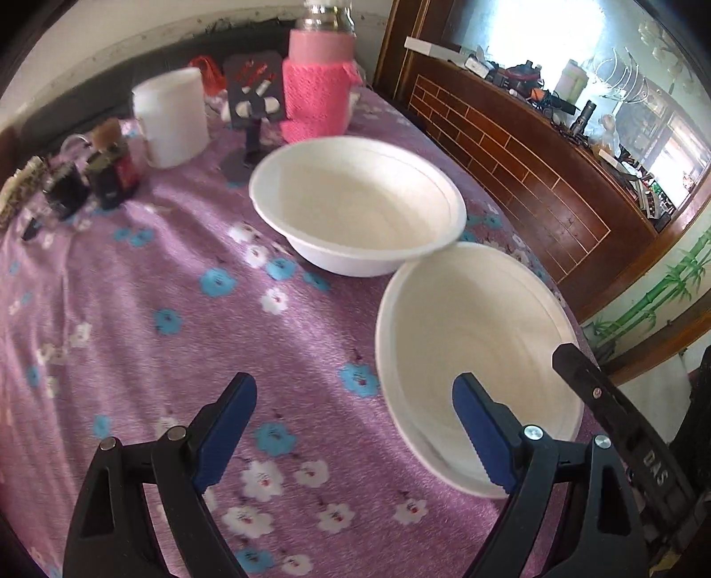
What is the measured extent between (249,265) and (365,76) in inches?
65.80

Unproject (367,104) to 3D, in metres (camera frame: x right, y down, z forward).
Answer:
(0.021, -0.337, 0.385)

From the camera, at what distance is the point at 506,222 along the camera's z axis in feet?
0.856

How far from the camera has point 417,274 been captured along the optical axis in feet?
0.479

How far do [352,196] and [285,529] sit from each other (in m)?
0.255

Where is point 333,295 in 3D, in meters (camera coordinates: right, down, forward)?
(-0.015, -0.003, 0.185)

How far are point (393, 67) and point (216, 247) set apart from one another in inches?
58.27

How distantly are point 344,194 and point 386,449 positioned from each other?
0.665 feet

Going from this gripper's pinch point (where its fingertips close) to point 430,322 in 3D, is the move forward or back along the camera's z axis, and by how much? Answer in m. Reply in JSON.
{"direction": "forward", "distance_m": 0.040}

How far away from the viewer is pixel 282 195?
186 millimetres

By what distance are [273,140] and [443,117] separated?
0.882 m

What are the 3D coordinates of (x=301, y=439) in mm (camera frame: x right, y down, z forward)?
(-31, 80, 140)

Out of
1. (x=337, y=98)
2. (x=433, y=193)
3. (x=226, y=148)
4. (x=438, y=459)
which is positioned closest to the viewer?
(x=438, y=459)

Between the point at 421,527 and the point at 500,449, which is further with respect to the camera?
the point at 421,527

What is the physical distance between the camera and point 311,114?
0.791 ft

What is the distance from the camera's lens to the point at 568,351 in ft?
0.400

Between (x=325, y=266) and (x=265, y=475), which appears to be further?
(x=325, y=266)

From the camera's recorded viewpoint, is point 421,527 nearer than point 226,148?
Yes

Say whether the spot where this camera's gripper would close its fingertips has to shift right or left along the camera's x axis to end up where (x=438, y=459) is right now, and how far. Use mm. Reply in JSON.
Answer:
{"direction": "right", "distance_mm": 35}

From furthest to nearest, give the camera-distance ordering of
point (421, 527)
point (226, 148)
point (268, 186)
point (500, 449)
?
point (226, 148), point (268, 186), point (421, 527), point (500, 449)

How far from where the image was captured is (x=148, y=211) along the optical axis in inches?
7.72

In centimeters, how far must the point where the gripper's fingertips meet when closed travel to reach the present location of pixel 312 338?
4.5

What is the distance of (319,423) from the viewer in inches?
5.77

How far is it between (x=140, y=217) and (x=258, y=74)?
0.177m

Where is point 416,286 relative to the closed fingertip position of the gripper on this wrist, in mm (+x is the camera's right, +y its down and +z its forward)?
(34, -42, 18)

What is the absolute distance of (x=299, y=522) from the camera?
0.113 meters

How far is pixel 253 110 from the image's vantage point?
0.671 feet
